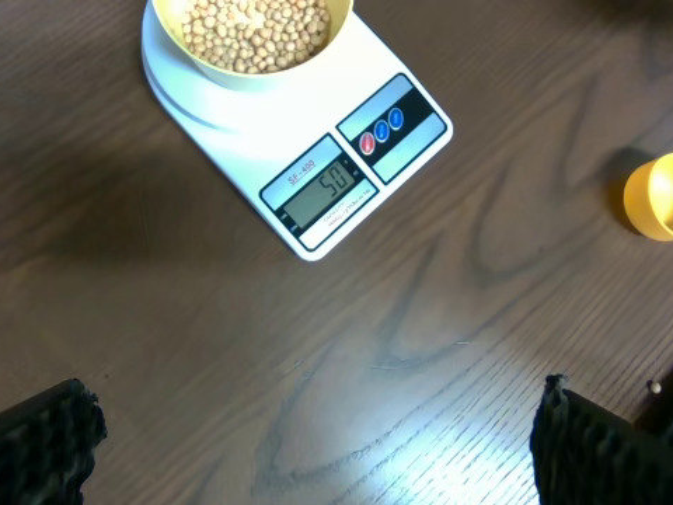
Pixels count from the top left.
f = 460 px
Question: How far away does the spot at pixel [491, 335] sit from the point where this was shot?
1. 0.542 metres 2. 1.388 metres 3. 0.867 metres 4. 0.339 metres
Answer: 4

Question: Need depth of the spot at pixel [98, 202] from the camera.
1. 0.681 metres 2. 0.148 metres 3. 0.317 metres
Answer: 3

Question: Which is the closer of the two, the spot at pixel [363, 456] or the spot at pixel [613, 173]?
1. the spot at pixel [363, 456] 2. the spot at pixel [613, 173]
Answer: 1

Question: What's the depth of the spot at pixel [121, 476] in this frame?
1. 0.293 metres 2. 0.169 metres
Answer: 1

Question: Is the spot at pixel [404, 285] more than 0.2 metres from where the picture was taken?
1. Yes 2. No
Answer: 1

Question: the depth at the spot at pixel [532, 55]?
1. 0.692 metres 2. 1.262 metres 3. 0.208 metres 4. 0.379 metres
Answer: 4

